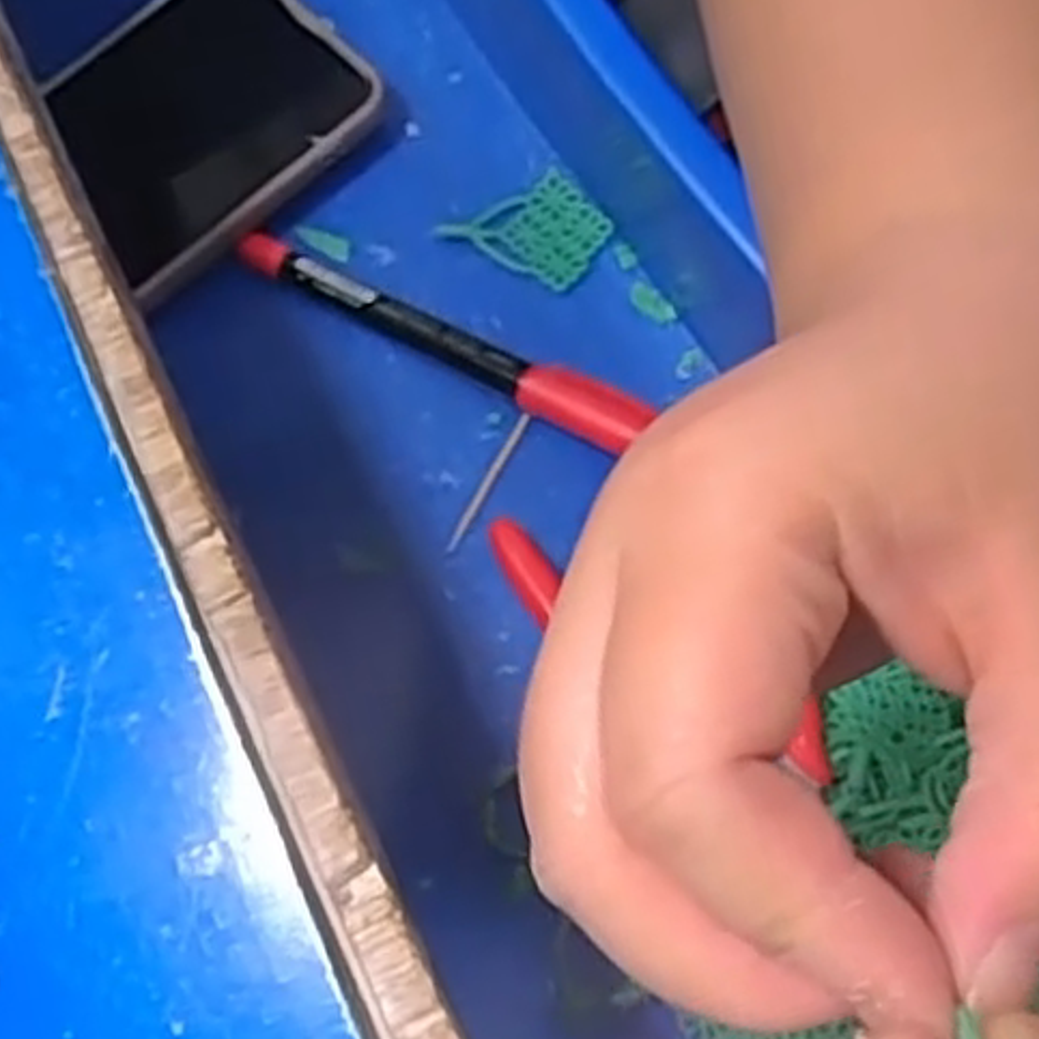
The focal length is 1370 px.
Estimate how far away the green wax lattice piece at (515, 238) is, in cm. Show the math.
Endpoints: (443, 223), (573, 289)
Physical span ≈ 4.0 cm
Span in pixels = √((573 - 443)² + (289 - 223)²) = 146 px
Depth = focal length · physical span / span in pixels = 1370 · 4.0 / 146 = 37.5 cm
